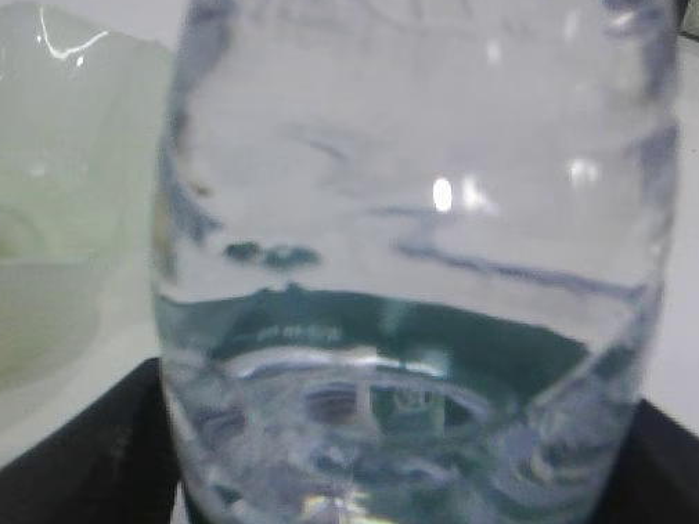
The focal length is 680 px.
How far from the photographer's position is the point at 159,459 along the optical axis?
10.9cm

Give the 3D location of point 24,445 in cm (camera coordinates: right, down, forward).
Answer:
(-8.6, 4.9, 18.6)

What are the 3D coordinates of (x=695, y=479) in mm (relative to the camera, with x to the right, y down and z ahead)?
(40, 25, 81)

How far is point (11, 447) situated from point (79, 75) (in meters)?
0.150

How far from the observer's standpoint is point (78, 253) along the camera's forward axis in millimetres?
243

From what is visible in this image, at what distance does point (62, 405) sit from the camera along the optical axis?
0.197 meters

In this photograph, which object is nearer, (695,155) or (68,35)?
(68,35)

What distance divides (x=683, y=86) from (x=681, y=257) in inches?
6.74

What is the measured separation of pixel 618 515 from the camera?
0.096 meters

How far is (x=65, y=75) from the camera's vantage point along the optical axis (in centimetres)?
27.1

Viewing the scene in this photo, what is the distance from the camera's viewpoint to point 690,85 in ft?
1.275

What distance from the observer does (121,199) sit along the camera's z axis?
25.3 centimetres

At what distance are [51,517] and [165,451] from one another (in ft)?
0.119

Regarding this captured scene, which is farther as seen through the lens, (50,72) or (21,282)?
(50,72)

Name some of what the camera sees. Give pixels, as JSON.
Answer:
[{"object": "bottle", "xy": [417, 220]}]

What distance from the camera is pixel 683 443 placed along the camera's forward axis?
0.089 m

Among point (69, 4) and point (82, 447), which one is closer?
point (82, 447)

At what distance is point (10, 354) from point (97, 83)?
0.393 feet
